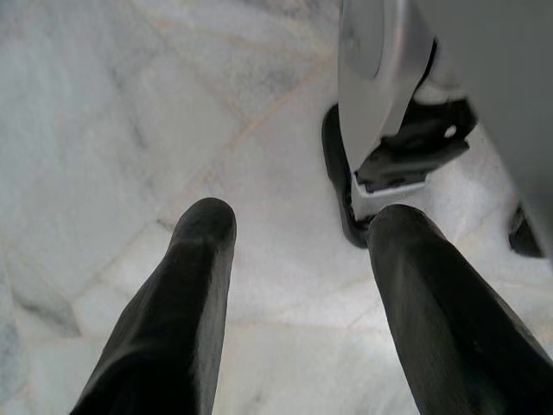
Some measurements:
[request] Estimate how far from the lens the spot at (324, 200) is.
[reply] 509 mm
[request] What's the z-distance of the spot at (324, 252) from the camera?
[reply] 522 mm
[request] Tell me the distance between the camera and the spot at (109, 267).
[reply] 542 mm
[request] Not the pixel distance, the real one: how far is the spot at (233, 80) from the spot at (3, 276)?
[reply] 473 mm
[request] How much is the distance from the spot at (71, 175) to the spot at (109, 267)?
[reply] 150 mm
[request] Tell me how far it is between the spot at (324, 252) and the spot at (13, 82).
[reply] 515 mm
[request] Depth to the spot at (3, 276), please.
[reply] 550 mm
